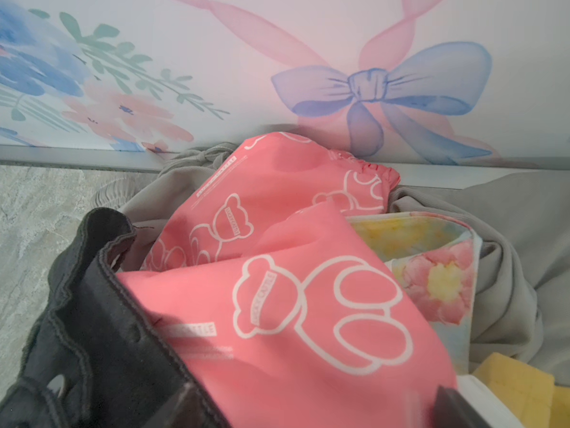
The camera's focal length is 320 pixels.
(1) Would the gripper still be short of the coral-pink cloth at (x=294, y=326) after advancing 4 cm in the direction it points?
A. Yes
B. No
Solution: B.
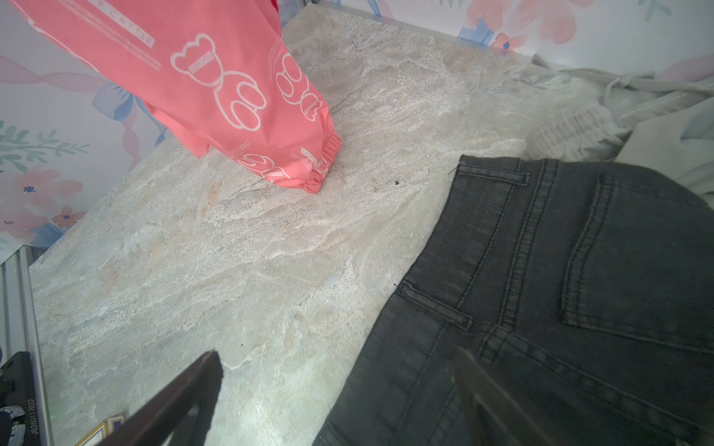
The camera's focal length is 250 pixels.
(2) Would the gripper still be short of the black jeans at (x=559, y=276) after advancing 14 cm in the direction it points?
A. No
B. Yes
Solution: A.
